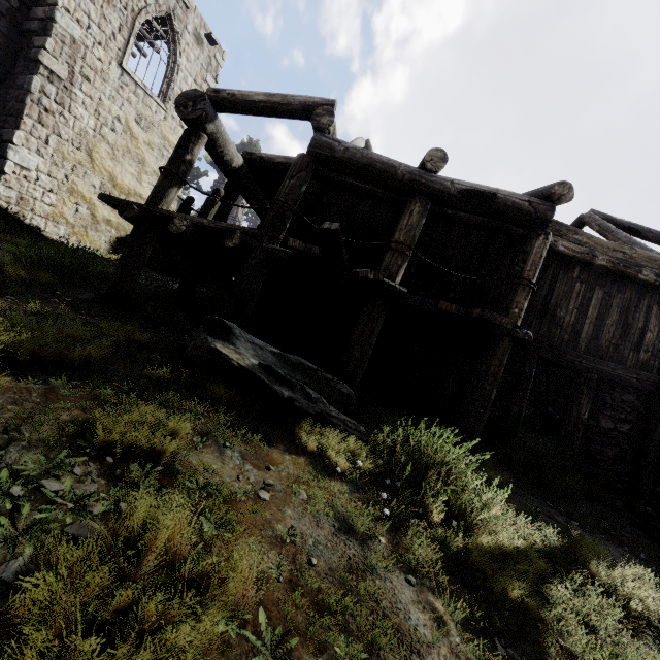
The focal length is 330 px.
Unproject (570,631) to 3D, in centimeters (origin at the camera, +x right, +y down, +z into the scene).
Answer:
(201, 252, 275)

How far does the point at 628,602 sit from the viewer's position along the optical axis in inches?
137

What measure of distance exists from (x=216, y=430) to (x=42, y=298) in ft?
13.0

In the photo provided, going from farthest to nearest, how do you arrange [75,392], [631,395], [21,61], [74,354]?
[21,61] → [631,395] → [74,354] → [75,392]

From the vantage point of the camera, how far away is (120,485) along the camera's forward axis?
229cm

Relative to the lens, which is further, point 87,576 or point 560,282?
point 560,282

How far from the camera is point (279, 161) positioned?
28.4 feet

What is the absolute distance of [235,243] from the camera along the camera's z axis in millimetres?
5824

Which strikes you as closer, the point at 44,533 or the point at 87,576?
the point at 87,576

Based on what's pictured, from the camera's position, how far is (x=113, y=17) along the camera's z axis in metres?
10.7

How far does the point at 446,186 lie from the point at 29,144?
11679 mm

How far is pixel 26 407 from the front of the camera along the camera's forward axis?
264cm

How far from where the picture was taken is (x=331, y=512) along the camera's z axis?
114 inches

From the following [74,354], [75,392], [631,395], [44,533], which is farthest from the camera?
[631,395]

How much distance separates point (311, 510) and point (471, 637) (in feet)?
4.50

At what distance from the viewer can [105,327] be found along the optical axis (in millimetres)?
4582

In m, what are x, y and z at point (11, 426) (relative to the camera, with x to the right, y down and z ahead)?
(-2.31, 0.70, 2.40)

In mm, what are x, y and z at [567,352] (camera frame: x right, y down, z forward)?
(5717, 533, 7938)

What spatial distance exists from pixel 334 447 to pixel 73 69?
1366cm

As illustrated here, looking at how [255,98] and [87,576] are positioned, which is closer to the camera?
[87,576]

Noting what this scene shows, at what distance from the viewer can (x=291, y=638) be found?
179 centimetres

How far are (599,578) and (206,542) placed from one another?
4.39 meters

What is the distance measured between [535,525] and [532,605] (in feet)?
5.51
